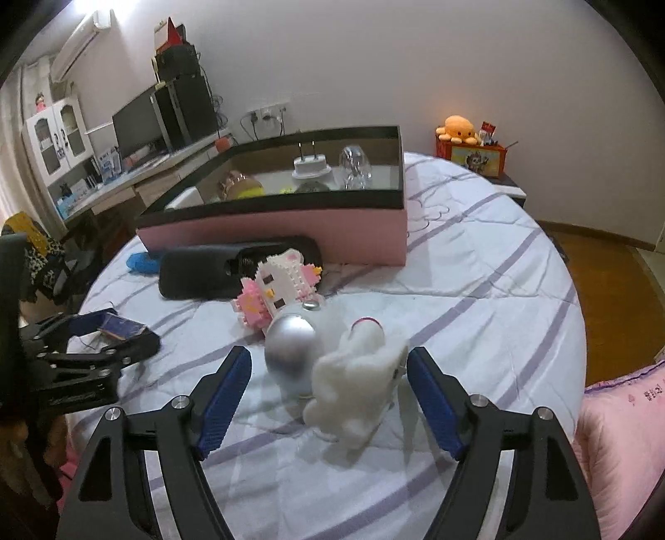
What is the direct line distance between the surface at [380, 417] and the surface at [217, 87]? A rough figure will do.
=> Roughly 62 inches in a straight line.
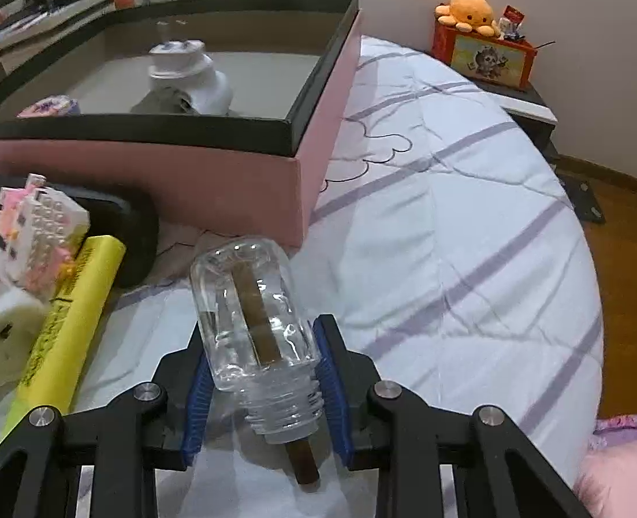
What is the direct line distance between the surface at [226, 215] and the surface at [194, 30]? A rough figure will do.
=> Roughly 10 inches in a straight line.
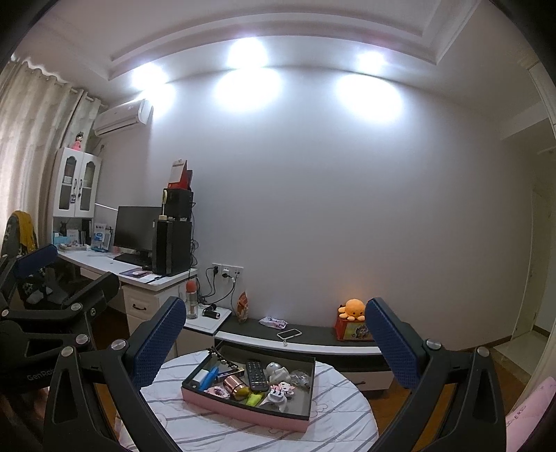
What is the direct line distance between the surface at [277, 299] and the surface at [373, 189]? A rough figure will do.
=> Roughly 42 inches in a straight line.
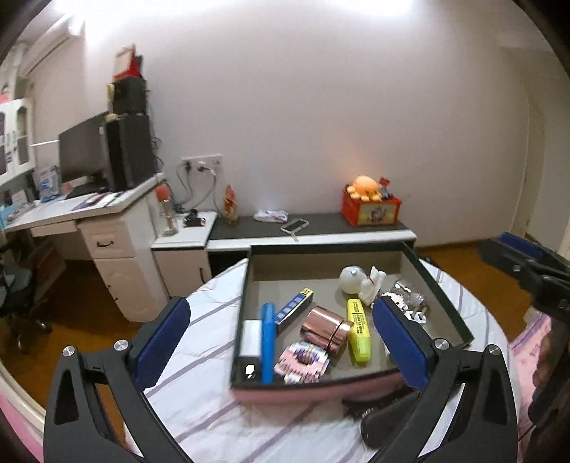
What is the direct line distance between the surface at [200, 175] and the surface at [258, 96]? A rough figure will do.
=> Roughly 22 inches in a straight line.
